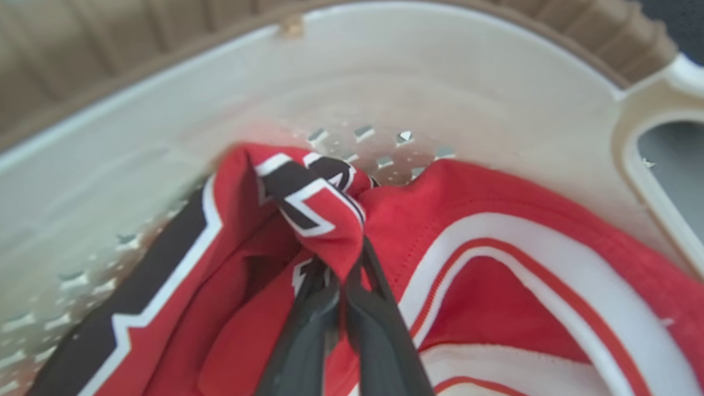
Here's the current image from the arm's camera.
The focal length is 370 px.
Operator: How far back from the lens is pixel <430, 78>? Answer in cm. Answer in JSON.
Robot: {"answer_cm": 9.6}
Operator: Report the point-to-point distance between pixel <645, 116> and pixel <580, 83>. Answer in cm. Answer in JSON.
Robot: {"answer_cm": 1.7}
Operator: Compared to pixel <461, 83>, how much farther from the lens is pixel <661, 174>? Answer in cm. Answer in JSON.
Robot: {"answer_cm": 20.9}
